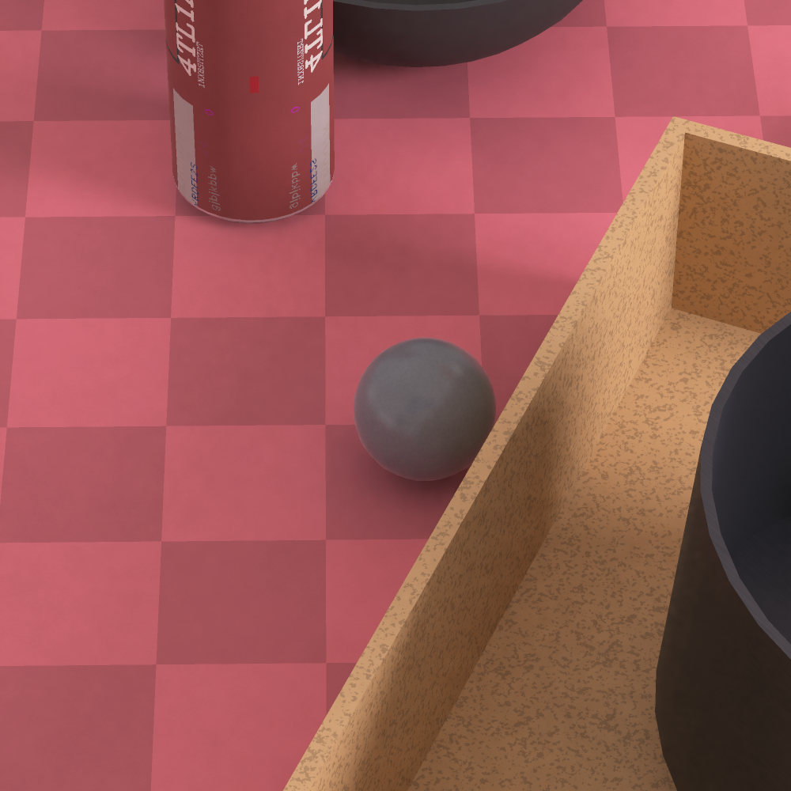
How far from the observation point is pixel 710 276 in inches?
44.26

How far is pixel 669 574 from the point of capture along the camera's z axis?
1.06m

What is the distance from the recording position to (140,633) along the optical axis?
1.04 metres

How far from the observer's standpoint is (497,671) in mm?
1030

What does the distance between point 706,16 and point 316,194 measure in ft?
0.55

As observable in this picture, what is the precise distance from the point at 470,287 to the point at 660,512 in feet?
0.38

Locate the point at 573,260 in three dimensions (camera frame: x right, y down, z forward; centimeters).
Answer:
(5.7, -4.3, 116.0)

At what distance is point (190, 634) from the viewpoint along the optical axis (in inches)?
41.09

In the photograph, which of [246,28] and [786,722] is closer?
[786,722]

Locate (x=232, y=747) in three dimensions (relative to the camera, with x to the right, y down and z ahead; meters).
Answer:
(-0.046, 0.099, 1.013)

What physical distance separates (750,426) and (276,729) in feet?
0.53

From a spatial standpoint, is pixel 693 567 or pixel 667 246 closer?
pixel 693 567

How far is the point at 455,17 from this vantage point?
1.17 m

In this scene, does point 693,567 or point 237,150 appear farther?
point 237,150

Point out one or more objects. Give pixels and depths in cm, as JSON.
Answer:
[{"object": "ball", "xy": [424, 409], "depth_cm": 105.9}]

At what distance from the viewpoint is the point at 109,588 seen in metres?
1.06

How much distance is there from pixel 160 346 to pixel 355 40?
12.9 centimetres

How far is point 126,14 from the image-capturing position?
1.25 m
